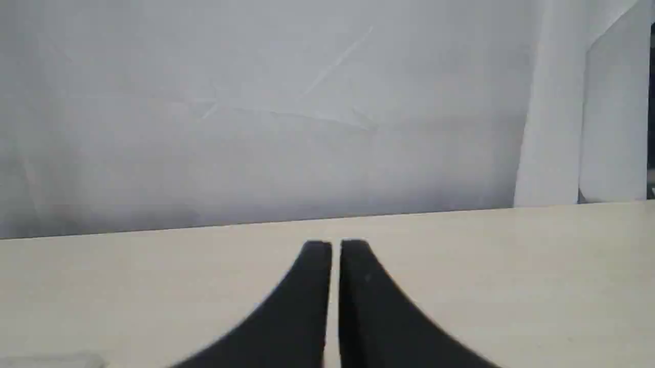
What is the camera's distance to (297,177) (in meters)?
0.71

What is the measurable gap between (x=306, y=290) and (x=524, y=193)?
0.69 metres

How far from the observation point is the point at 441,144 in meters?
0.69

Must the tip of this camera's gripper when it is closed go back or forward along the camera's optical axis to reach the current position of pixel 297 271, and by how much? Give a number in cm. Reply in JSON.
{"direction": "back", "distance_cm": 2.5}

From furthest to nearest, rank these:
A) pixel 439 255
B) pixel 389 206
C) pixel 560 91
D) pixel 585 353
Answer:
pixel 389 206 > pixel 560 91 > pixel 439 255 > pixel 585 353

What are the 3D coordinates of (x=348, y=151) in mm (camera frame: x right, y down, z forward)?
(32, -33, 700)

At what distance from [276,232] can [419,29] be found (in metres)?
0.35

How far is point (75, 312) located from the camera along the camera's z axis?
502 mm

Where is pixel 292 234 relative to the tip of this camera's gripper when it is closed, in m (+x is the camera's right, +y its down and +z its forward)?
(-0.053, 0.062, 0.532)

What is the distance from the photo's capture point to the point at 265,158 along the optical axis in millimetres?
706

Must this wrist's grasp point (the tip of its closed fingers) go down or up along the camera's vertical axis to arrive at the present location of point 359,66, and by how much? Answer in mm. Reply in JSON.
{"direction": "up", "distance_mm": 180}

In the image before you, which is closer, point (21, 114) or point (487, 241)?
point (487, 241)

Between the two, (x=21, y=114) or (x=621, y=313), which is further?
(x=21, y=114)

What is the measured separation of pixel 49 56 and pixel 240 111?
28.0 cm

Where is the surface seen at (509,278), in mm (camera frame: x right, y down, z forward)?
(205, 119, 519)

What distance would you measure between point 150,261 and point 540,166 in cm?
57.2

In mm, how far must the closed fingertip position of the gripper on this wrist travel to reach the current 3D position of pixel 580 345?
387

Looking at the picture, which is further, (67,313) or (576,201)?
(576,201)

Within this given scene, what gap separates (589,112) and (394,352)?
69.6 cm

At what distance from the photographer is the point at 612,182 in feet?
2.24

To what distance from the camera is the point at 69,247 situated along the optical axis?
65.6 centimetres

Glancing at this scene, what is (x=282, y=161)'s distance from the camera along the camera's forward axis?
707 mm

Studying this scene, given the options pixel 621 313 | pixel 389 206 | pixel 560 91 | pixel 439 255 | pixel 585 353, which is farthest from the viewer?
pixel 389 206

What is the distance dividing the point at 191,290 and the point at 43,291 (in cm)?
18.0

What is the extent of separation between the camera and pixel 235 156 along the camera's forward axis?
0.70m

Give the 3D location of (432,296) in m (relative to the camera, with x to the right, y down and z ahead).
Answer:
(0.112, 0.133, 0.494)

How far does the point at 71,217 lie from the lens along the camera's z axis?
74.3 centimetres
